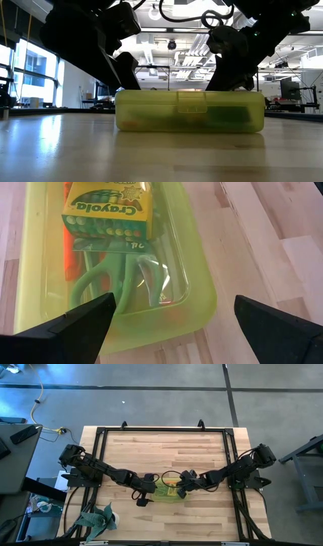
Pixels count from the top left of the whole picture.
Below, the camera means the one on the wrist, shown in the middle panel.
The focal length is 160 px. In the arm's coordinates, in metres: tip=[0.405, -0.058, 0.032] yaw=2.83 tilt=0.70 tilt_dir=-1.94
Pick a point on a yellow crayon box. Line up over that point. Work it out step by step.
Yellow crayon box: at (109, 207)
Spot straight below the gripper: (170, 312)
Error right in the image: about -0.052 m
Error up in the image: about 0.075 m
Image right, in the arm's axes = (cos(yaw), sin(yaw)) = (cos(2.83), sin(2.83)) = (-0.952, 0.307)
Image up, in the arm's axes = (-sin(yaw), cos(yaw)) = (-0.307, -0.952)
Move = error right * image right + error up * image up = -0.052 * (-0.952, 0.307) + 0.075 * (-0.307, -0.952) = (0.026, -0.087) m
Target = tip + move = (0.405, -0.058) + (0.026, -0.087) = (0.431, -0.145) m
Distance to move = sqrt(0.026^2 + (-0.087)^2) = 0.091 m
Already lined up (within 0.02 m)? 0.091 >= 0.02, so no
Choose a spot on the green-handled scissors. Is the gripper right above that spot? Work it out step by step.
Green-handled scissors: at (119, 281)
Spot straight below the gripper: (170, 312)
Error right in the image: about -0.048 m
Error up in the image: about 0.025 m
Image right, in the arm's axes = (cos(yaw), sin(yaw)) = (cos(2.83), sin(2.83)) = (-0.952, 0.307)
Image up, in the arm's axes = (-sin(yaw), cos(yaw)) = (-0.307, -0.952)
Move = error right * image right + error up * image up = -0.048 * (-0.952, 0.307) + 0.025 * (-0.307, -0.952) = (0.038, -0.039) m
Target = tip + move = (0.405, -0.058) + (0.038, -0.039) = (0.443, -0.097) m
Distance to move = sqrt(0.038^2 + (-0.039)^2) = 0.054 m
Lined up (within 0.02 m)? 0.054 >= 0.02, so no
